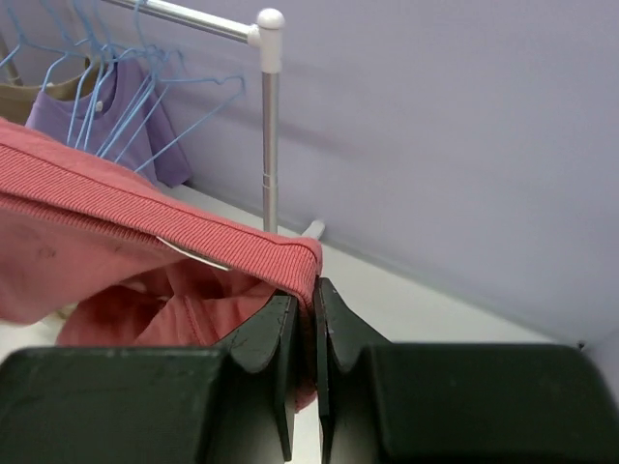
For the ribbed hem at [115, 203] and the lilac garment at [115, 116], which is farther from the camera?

The lilac garment

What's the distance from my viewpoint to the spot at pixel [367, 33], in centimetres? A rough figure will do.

55 centimetres

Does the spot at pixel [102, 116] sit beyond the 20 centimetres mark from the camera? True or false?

True

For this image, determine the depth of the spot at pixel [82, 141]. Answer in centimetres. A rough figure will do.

56 centimetres

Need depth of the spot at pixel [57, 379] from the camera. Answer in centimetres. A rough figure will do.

3 centimetres

